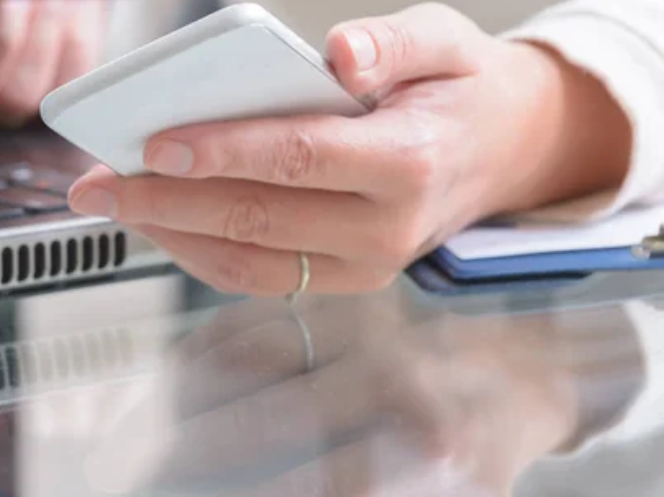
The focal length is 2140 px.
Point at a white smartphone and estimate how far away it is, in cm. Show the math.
Location: (195, 87)
Edges: (45, 120), (320, 58)
Size in pixels = √((320 − 45)² + (120 − 58)²) = 282 px
Actual size ≈ 7.0 cm
Depth = focal length × actual size ÷ size in pixels = 2140 × 7.0 ÷ 282 = 53.1 cm
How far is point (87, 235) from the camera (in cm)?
60.1
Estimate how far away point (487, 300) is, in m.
0.60
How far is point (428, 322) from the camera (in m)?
0.59
